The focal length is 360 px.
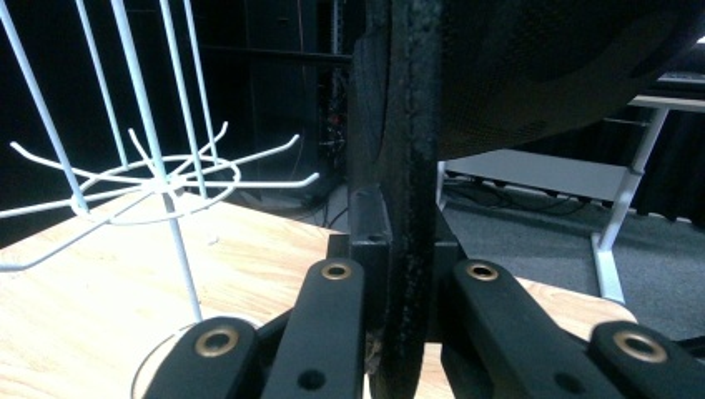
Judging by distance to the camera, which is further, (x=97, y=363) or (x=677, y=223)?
(x=677, y=223)

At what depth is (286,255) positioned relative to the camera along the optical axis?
513 mm

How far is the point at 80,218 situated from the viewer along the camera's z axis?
58.2cm

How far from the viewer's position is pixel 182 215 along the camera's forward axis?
0.21m

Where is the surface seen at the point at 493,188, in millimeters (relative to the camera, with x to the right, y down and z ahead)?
(860, -63, 2201)

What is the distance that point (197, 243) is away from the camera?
53.2 centimetres

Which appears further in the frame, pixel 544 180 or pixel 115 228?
pixel 544 180

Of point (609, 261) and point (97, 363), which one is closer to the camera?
point (97, 363)

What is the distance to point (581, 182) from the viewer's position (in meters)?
1.55

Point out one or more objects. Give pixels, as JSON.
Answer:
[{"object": "rack", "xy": [157, 178]}, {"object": "cap", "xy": [539, 67]}]

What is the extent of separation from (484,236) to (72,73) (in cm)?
164.6

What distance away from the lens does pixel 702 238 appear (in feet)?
5.78

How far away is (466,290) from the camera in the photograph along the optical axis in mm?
69

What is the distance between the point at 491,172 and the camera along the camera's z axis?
5.703 ft

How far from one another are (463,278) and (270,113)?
61.21 inches

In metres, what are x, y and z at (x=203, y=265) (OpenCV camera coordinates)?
(-0.200, 0.089, 0.488)

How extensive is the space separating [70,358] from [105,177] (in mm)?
229

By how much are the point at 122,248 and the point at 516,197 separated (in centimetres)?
204.6
